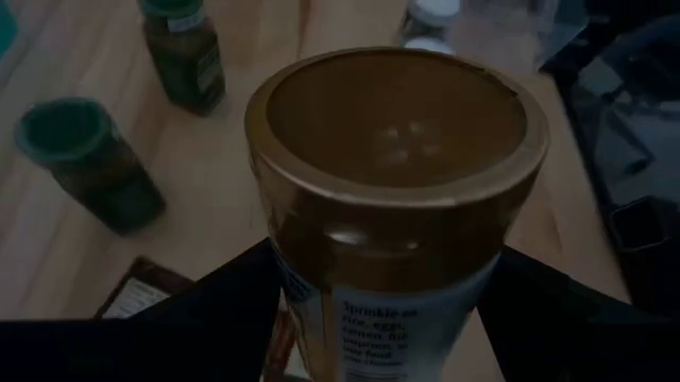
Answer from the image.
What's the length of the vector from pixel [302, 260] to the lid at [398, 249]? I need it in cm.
The distance is about 2.0 centimetres.
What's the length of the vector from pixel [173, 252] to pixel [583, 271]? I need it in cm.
The distance is about 37.0 centimetres.
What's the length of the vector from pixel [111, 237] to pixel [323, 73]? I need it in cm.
The distance is about 26.1 centimetres.
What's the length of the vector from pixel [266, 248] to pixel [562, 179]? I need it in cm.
The distance is about 38.5 centimetres.
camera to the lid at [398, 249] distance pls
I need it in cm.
The depth is 5.6 centimetres.
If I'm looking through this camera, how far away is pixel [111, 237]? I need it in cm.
26.7 centimetres.
